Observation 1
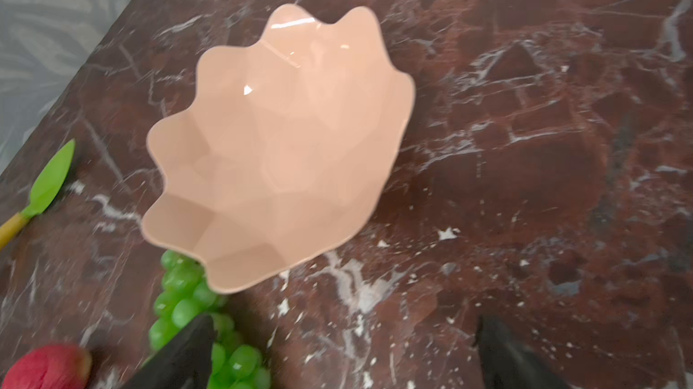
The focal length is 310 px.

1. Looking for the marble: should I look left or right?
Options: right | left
right
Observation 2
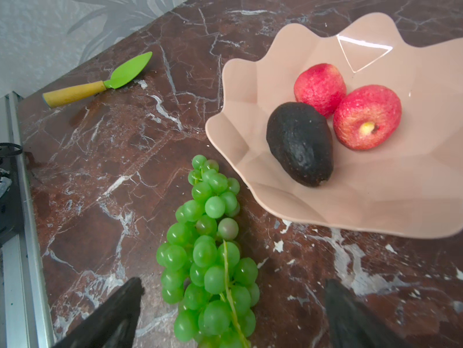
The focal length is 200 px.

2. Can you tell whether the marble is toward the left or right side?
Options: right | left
left
